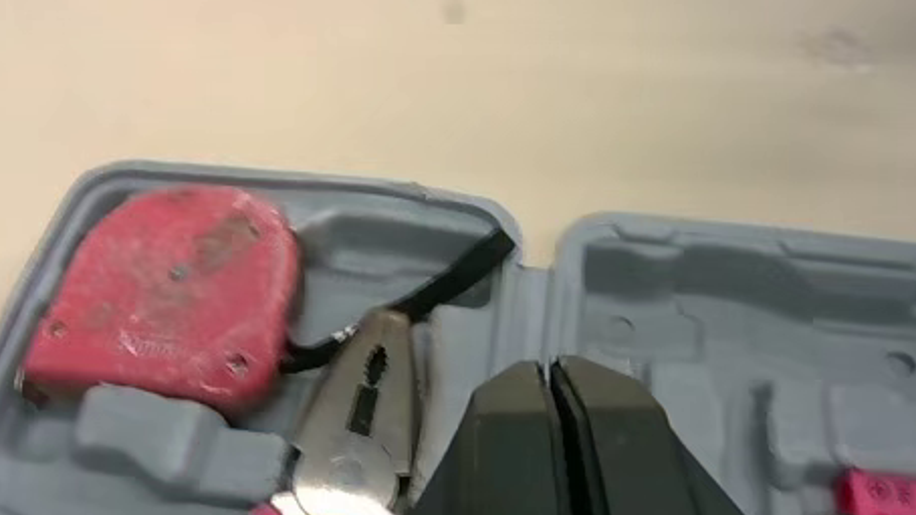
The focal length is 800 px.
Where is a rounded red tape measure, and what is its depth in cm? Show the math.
Pixel: (168, 289)
Opposite edges: (64, 277), (292, 306)
Span in the image = √((292 - 64)² + (306 - 277)²) = 230 px
True span ≈ 5.6 cm
Depth = focal length × true span / span in the image = 800 × 5.6 / 230 = 19.5 cm
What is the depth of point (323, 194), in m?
0.210
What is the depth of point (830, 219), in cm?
23.0
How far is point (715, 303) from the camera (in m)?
0.202
